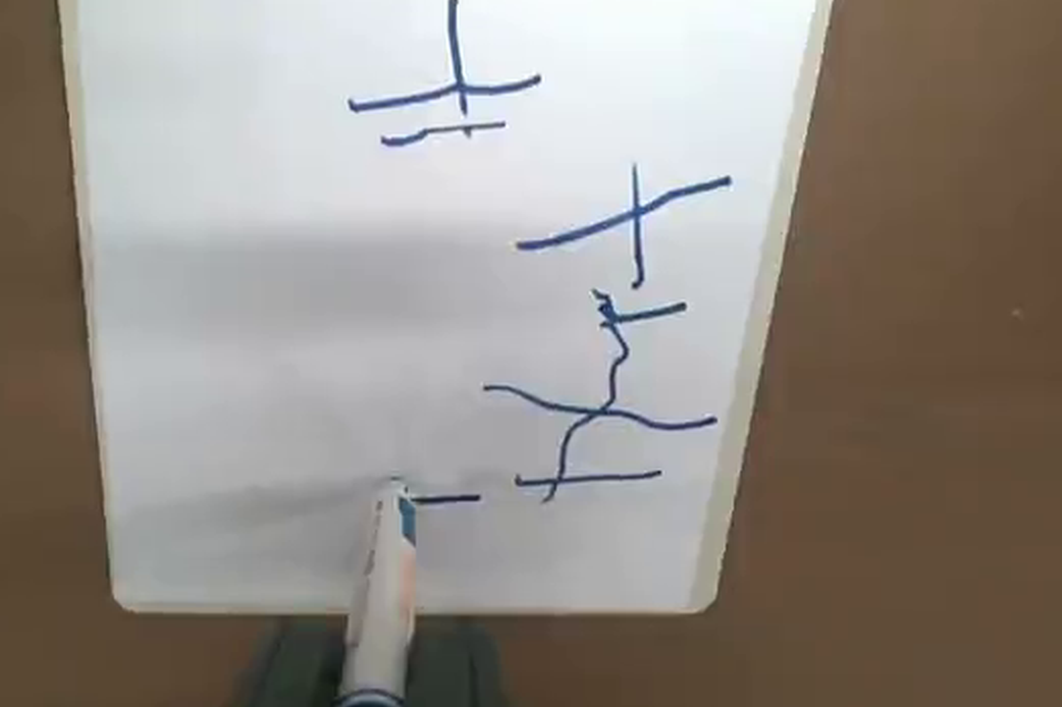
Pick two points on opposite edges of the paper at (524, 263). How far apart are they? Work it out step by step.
Actual size ≈ 21.9 cm
Edge pixels: (86, 263), (777, 263)
Size in pixels = 777 - 86 = 691 px
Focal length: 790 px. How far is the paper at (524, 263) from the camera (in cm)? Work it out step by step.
Depth = focal length × actual size / size in pixels = 790 × 21.9 / 691 = 25.0 cm
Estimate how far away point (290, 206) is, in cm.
23.9
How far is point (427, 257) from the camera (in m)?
0.25
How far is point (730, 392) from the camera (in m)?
0.27
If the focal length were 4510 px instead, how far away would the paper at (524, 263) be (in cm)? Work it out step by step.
Depth = focal length × actual size / size in pixels = 4510 × 21.9 / 691 = 142.9 cm
